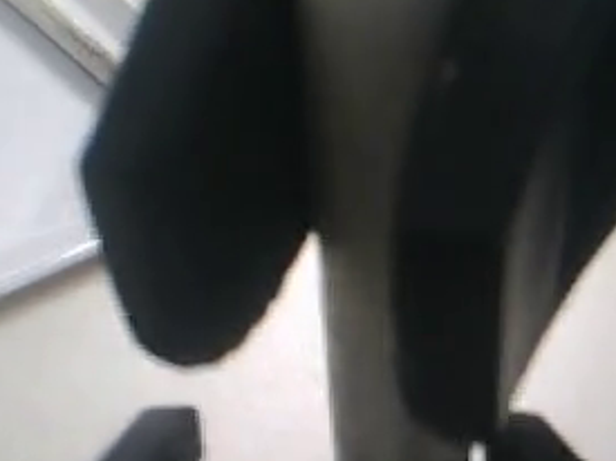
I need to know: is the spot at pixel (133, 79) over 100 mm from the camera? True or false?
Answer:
false
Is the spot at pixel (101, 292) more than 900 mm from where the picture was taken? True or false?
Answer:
false
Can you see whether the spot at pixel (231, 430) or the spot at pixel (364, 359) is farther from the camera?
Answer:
the spot at pixel (231, 430)
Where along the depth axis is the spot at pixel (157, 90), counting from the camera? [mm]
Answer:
~68 mm
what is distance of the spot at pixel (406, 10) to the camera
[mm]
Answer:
~66 mm
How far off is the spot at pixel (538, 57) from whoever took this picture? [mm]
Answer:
~66 mm
